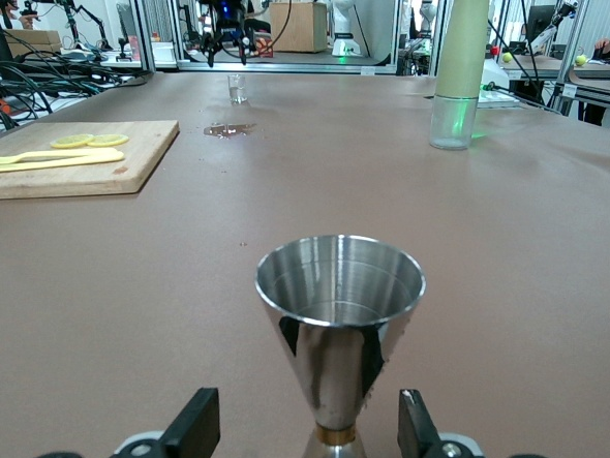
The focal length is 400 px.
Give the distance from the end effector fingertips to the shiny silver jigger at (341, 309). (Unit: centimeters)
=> about 5.9 cm
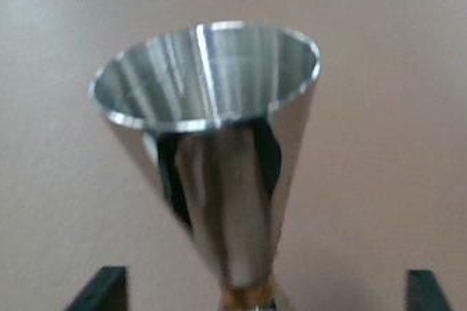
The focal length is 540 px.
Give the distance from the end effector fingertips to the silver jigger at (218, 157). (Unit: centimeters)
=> about 8.2 cm
